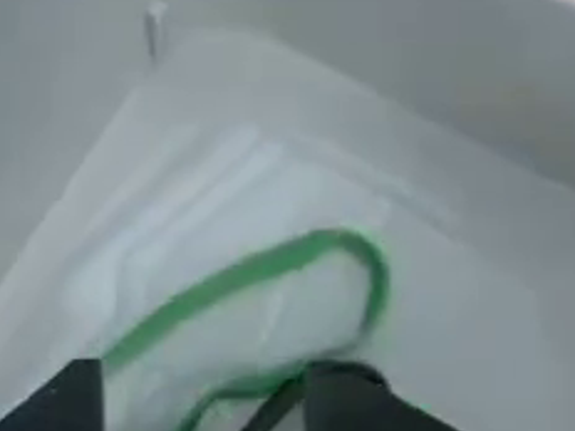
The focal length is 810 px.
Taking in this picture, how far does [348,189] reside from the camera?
18.2cm

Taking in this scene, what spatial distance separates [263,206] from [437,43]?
0.05m

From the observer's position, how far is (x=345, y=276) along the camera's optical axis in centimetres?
17.6

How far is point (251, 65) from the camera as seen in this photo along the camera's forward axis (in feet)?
0.61

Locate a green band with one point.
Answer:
(261, 310)

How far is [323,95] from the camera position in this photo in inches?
7.40

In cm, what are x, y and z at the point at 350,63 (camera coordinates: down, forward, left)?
(-3.4, 19.0, -1.3)

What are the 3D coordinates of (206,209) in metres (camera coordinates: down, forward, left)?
(-0.001, 0.175, 0.018)

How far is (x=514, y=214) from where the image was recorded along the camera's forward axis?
0.611ft

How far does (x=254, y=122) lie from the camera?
18.3 cm

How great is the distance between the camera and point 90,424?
0.08 meters

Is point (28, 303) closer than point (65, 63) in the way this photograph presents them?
No

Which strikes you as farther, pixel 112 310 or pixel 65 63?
pixel 112 310

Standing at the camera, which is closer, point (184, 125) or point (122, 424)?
point (122, 424)

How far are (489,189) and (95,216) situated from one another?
0.09m

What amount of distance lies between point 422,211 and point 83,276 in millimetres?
74

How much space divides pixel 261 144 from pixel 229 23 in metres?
0.03

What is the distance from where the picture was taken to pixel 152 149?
0.582 ft
